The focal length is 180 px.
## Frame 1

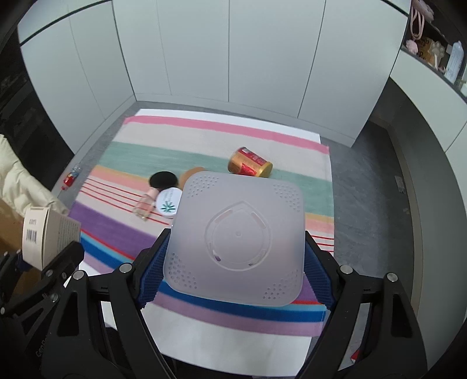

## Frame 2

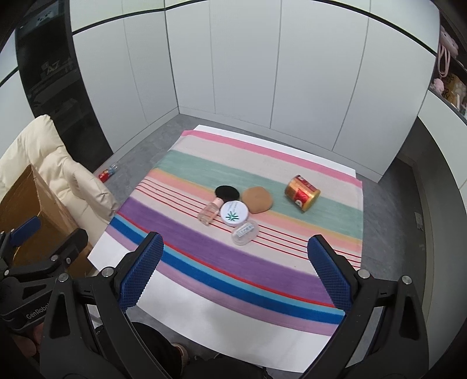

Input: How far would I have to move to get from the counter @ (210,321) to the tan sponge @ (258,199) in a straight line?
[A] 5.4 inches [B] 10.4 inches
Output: [B] 10.4 inches
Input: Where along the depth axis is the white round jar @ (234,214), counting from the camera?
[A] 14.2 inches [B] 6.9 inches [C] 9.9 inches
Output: [A] 14.2 inches
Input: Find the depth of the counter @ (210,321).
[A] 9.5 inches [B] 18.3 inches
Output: [A] 9.5 inches
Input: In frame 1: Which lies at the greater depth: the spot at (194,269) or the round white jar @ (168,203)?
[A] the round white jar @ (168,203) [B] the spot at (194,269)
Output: [A] the round white jar @ (168,203)
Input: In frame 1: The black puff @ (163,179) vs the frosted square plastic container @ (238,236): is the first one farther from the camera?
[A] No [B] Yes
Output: [B] Yes
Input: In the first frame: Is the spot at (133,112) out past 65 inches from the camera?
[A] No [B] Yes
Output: [A] No
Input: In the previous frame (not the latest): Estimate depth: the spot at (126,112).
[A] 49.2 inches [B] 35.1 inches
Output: [A] 49.2 inches
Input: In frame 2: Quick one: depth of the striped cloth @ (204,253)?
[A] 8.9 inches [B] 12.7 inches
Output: [B] 12.7 inches
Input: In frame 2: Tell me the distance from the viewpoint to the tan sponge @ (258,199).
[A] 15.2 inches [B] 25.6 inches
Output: [A] 15.2 inches
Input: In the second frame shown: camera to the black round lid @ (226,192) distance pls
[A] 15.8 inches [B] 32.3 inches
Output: [A] 15.8 inches
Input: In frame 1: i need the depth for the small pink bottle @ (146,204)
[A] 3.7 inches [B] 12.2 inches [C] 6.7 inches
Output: [B] 12.2 inches
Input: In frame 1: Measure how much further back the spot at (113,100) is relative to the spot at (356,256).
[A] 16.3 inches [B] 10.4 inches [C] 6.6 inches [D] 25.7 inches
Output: [A] 16.3 inches
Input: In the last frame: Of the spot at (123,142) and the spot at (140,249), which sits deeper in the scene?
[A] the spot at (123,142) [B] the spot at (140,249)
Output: [A] the spot at (123,142)
